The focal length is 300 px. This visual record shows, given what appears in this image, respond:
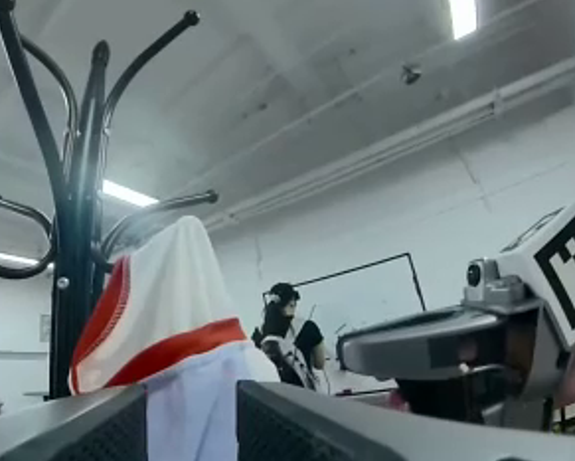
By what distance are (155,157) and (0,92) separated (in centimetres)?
190.7

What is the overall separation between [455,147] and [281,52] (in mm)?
1956

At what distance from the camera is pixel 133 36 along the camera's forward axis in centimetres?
202.0

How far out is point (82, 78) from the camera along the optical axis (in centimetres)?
210.8

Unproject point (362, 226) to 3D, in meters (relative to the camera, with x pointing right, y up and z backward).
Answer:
(0.786, 0.042, -3.227)

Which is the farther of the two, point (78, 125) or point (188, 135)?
point (188, 135)

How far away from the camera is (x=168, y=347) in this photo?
159 millimetres

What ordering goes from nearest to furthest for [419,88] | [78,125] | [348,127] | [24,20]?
[78,125] → [24,20] → [419,88] → [348,127]

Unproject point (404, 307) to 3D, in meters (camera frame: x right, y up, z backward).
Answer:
(0.822, -0.520, -2.092)

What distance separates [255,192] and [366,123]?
1.524 m

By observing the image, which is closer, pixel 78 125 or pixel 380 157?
pixel 78 125

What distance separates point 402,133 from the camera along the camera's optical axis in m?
2.658

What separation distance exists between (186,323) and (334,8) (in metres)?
3.078

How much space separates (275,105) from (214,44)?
106.0 centimetres

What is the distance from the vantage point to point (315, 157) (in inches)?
139.63

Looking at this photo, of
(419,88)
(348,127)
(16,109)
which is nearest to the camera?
(16,109)

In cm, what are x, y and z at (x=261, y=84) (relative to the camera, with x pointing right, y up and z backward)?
(-19.7, 146.0, -284.2)

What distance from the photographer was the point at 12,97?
1.858 metres

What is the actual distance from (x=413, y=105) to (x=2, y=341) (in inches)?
270.13

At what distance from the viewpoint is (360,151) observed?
110.19 inches

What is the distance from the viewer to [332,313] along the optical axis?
2280mm

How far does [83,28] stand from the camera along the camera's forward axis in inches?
68.83

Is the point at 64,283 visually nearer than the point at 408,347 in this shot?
No
